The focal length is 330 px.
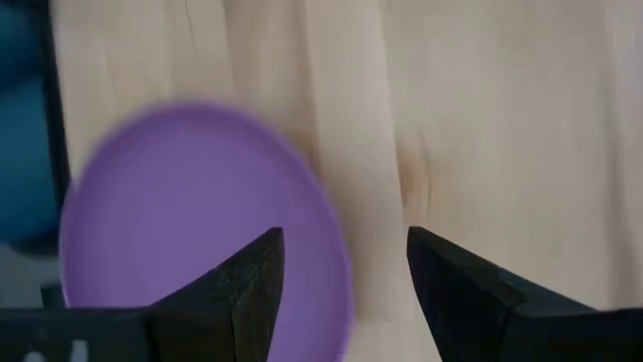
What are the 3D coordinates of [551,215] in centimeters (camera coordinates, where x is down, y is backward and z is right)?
(1.6, -14.8, 10.6)

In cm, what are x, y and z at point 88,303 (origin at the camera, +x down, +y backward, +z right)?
(8.3, -22.2, -15.7)

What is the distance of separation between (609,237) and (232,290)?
16.3 cm

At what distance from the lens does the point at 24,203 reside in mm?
253

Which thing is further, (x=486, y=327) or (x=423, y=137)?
(x=423, y=137)

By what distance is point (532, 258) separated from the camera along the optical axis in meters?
0.151

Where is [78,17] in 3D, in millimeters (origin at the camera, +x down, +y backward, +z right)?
(-122, -241, -178)

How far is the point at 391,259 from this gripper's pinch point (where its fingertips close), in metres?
0.071

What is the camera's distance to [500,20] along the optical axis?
6.04 inches

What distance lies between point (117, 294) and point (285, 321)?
12.4cm

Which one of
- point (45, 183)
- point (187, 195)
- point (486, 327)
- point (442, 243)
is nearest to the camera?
point (486, 327)

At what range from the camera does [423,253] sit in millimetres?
94

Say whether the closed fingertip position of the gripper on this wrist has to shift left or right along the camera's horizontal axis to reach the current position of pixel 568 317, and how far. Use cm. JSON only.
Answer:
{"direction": "right", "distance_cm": 2.6}

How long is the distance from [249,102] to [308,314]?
127 mm

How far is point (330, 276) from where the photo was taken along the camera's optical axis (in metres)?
0.176

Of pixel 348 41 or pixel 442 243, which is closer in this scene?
pixel 442 243

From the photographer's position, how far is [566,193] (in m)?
0.146

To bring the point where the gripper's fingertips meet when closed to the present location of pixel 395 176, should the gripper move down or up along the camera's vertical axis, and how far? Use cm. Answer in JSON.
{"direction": "up", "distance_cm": 2.1}

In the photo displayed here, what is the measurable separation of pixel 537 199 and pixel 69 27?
0.327 metres

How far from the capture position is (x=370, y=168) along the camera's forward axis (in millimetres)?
174

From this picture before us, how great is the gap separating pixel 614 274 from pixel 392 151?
110 millimetres

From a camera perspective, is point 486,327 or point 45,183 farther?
point 45,183

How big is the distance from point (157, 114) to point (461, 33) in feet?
0.574

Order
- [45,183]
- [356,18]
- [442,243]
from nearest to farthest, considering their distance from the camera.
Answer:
[442,243], [356,18], [45,183]

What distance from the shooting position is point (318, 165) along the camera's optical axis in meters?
0.182

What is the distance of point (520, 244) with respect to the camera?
0.499 feet

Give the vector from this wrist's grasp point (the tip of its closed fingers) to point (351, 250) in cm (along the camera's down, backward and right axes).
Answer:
(1.9, -6.8, 0.7)
